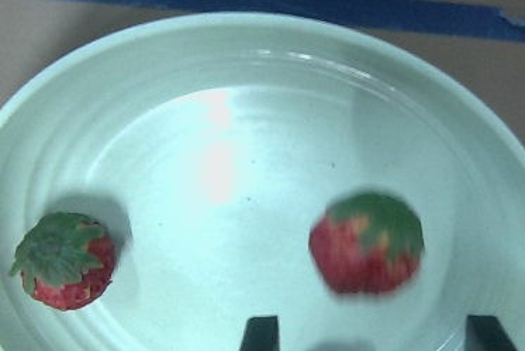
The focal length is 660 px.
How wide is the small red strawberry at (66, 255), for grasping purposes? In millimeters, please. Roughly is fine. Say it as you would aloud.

thirty millimetres

